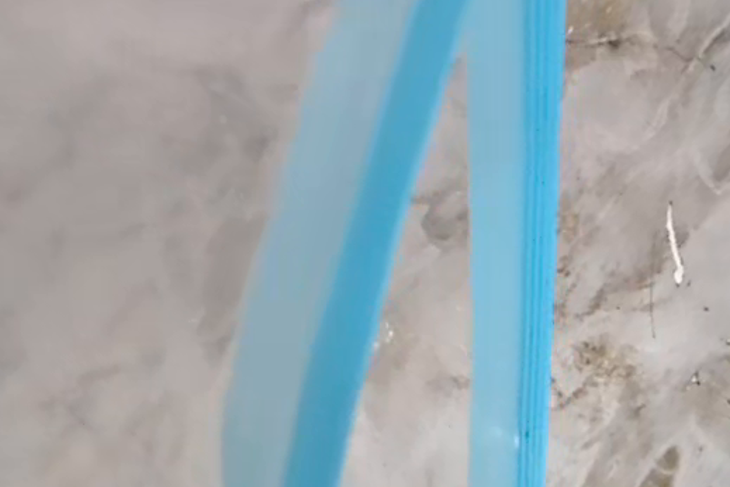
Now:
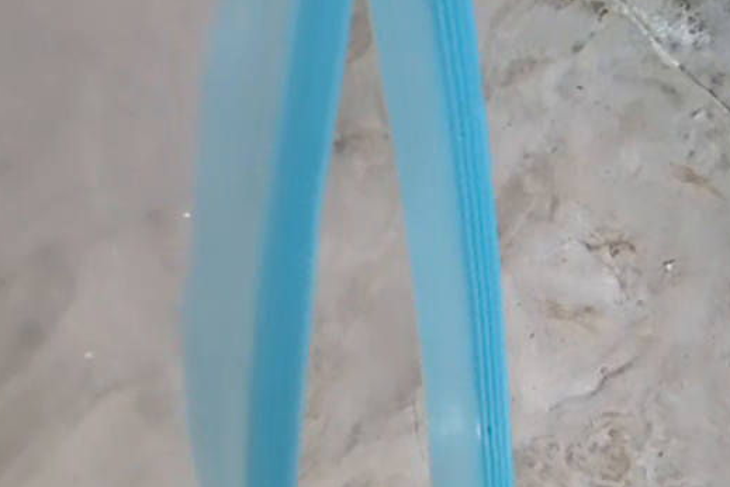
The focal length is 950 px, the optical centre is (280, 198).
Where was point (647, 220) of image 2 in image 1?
out of view
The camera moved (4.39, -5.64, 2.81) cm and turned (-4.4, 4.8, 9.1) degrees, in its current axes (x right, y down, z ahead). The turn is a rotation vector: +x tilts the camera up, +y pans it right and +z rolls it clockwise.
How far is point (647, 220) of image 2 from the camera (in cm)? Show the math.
In image 1: out of view, so can't triangulate
Depth: about 25.0 cm
